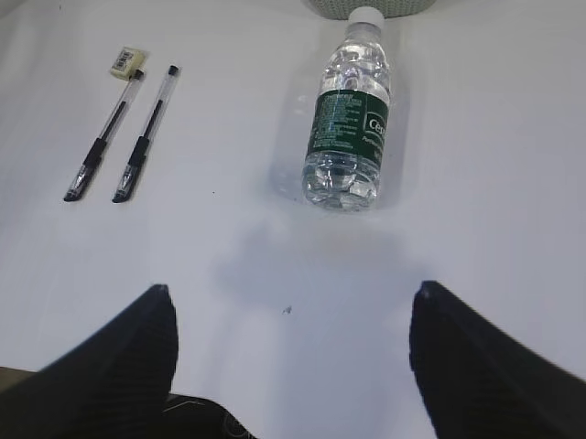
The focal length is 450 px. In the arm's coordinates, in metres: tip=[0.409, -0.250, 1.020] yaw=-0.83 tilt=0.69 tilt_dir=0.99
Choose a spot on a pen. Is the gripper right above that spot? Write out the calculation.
Pen: at (76, 191)
Spot straight below the gripper: (346, 307)
Error right in the picture ≈ -0.253 m
Error up in the picture ≈ 0.113 m
Picture right, in the arm's axes = (cos(yaw), sin(yaw)) = (cos(-0.83), sin(-0.83)) = (0.675, -0.738)
Picture up, in the arm's axes = (-sin(yaw), cos(yaw)) = (0.738, 0.675)
Move = error right × picture right + error up × picture up = -0.253 × (0.675, -0.738) + 0.113 × (0.738, 0.675) = (-0.087, 0.263) m
Goal = tip + move = (0.409, -0.250) + (-0.087, 0.263) = (0.322, 0.013) m
Length of the move = √((-0.087)² + 0.263²) = 0.277 m
Lined up (within 0.02 m)? 0.277 ≥ 0.02, so no
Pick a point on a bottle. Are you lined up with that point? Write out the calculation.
Bottle: at (346, 139)
Spot straight below the gripper: (346, 307)
Error right in the picture ≈ 0.008 m
Error up in the picture ≈ 0.121 m
Picture right, in the arm's axes = (cos(yaw), sin(yaw)) = (cos(-0.83), sin(-0.83)) = (0.675, -0.738)
Picture up, in the arm's axes = (-sin(yaw), cos(yaw)) = (0.738, 0.675)
Move = error right × picture right + error up × picture up = 0.008 × (0.675, -0.738) + 0.121 × (0.738, 0.675) = (0.095, 0.076) m
Goal = tip + move = (0.409, -0.250) + (0.095, 0.076) = (0.504, -0.174) m
Length of the move = √(0.095² + 0.076²) = 0.122 m
Lined up (within 0.02 m)? 0.122 ≥ 0.02, so no
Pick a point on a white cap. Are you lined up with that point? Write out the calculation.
White cap: at (364, 14)
Spot straight below the gripper: (346, 307)
Error right in the picture ≈ 0.026 m
Error up in the picture ≈ 0.245 m
Picture right, in the arm's axes = (cos(yaw), sin(yaw)) = (cos(-0.83), sin(-0.83)) = (0.675, -0.738)
Picture up, in the arm's axes = (-sin(yaw), cos(yaw)) = (0.738, 0.675)
Move = error right × picture right + error up × picture up = 0.026 × (0.675, -0.738) + 0.245 × (0.738, 0.675) = (0.198, 0.146) m
Goal = tip + move = (0.409, -0.250) + (0.198, 0.146) = (0.607, -0.104) m
Length of the move = √(0.198² + 0.146²) = 0.246 m
Lined up (within 0.02 m)? 0.246 ≥ 0.02, so no
